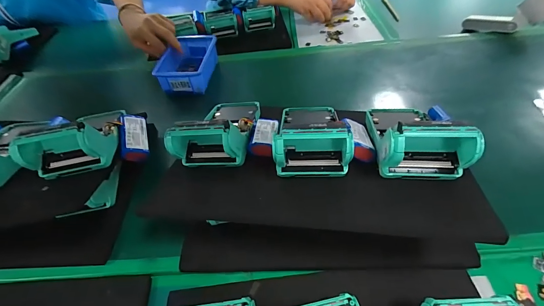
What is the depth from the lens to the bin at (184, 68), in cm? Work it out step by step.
Opposite edges: (155, 64), (216, 64)
True size parallel to the image plane: about 12.8 cm
Size in the image = 216 - 155 = 61 px
Focal length: about 290 px
Depth = focal length * true size / size in the image = 290 * 12.8 / 61 = 60.9 cm
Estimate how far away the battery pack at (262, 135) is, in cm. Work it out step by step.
Opposite edges: (267, 119), (259, 156)
True size parallel to the image plane: about 4.9 cm
Size in the image = sqrt((267 - 259)^2 + (156 - 119)^2) = 38 px
Depth = focal length * true size / size in the image = 290 * 4.9 / 38 = 37.4 cm
